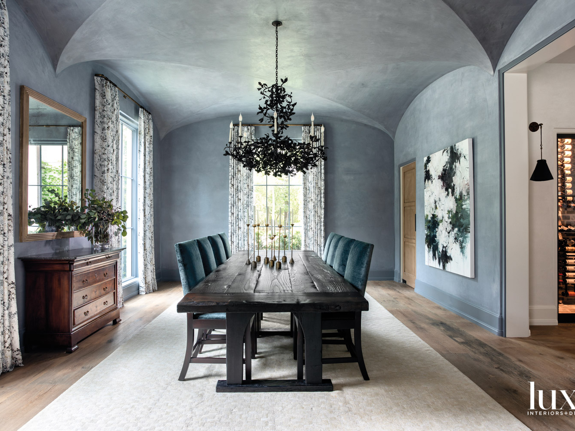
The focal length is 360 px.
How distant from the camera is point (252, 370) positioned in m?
2.67

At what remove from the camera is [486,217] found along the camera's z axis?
12.2 feet

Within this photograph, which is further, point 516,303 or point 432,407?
point 516,303

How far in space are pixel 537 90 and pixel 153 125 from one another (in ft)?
18.4

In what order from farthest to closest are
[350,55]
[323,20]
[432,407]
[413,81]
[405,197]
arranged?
[405,197], [413,81], [350,55], [323,20], [432,407]

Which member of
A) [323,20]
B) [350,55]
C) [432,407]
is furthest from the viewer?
[350,55]

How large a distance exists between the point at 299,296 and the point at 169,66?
11.9 feet

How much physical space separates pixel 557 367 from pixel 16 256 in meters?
4.36

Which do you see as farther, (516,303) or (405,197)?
(405,197)

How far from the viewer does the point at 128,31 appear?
3440 millimetres

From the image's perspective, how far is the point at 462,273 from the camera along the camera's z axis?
4089mm

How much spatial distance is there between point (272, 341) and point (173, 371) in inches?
39.0

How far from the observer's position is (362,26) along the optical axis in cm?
344

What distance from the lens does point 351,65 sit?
4265 mm

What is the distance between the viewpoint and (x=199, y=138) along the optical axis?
21.8 ft

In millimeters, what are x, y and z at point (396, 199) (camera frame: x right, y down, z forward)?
(2005, -286, 6593)

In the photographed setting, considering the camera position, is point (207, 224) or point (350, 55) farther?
point (207, 224)

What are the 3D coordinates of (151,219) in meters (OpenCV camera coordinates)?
(-2.17, 0.06, 5.69)

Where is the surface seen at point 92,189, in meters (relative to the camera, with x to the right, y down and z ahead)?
(-2.13, -0.29, 3.90)

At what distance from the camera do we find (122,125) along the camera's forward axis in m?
5.24

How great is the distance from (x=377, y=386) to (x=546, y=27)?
3.12 meters

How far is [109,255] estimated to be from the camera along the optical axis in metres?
3.75

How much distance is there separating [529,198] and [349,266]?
2.35 metres
